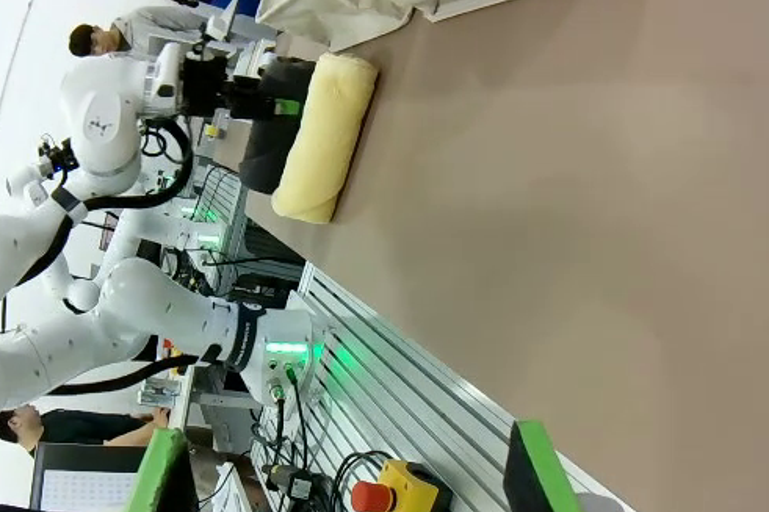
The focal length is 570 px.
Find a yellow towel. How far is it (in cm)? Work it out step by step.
Position in the image: (343, 80)
Endpoints: (299, 217), (352, 57)
Apparent size = √((352 − 299)² + (217 − 57)²) = 169 px
Real size ≈ 20.6 cm
Distance from the camera = focal length × real size ÷ apparent size = 570 × 20.6 ÷ 169 = 69.5 cm
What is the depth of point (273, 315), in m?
1.051
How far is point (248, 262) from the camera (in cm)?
199.0
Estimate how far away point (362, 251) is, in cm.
62.6
